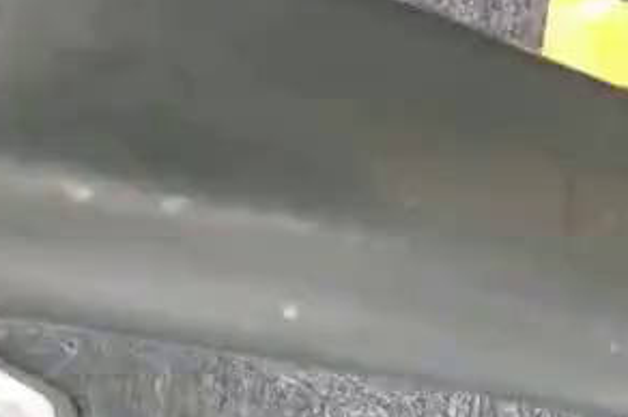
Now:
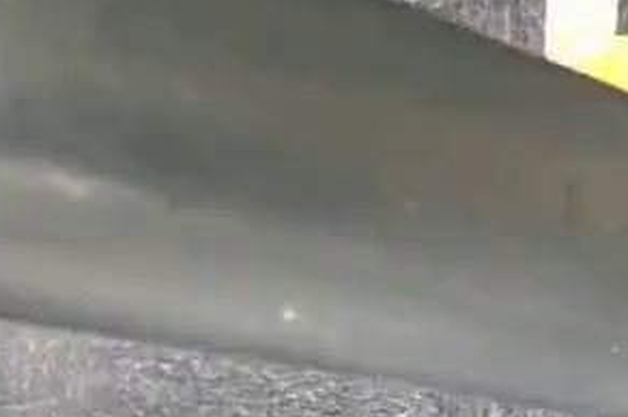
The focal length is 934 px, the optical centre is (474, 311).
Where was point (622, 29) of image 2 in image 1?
out of view
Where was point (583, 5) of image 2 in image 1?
out of view
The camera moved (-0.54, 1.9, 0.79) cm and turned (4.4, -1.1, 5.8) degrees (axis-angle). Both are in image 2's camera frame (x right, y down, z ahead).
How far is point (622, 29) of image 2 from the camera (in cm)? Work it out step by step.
Match in image 1: out of view, so can't triangulate
Depth ≈ 68.0 cm
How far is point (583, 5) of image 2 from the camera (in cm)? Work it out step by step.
Match in image 1: out of view, so can't triangulate
Depth ≈ 70.0 cm
